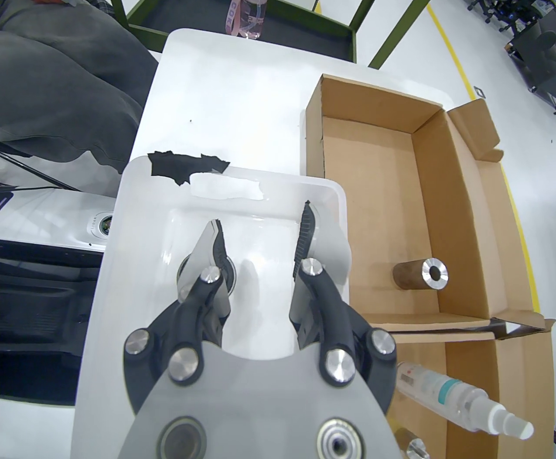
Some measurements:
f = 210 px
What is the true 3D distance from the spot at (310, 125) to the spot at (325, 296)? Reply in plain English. It's about 0.290 metres.
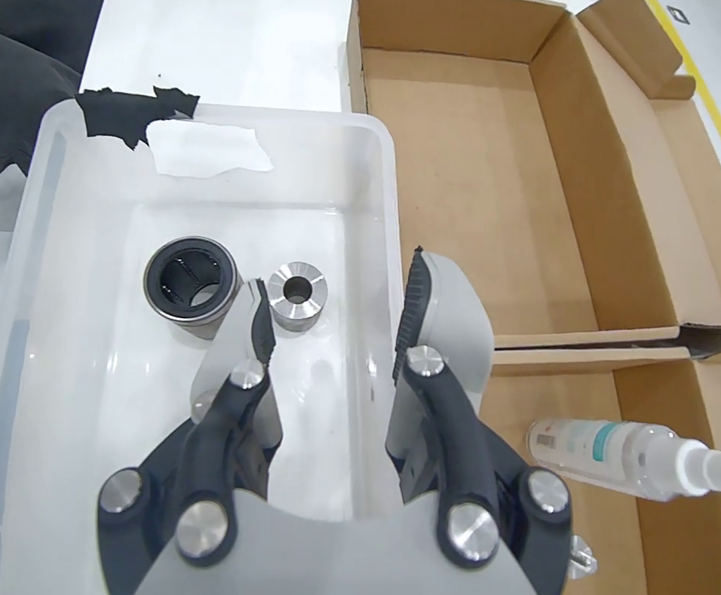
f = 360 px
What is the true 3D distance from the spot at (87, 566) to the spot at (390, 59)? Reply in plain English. It's about 0.479 metres.
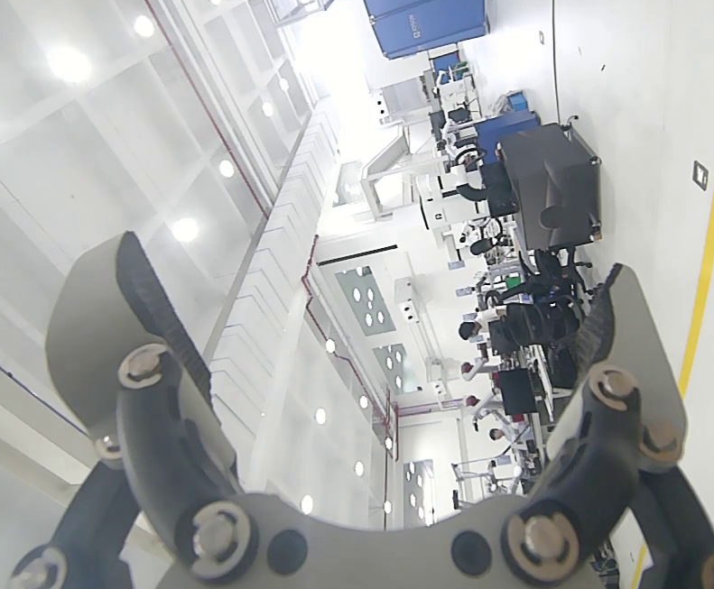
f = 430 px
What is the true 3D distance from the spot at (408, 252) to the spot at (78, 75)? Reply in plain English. It's about 4.525 metres.
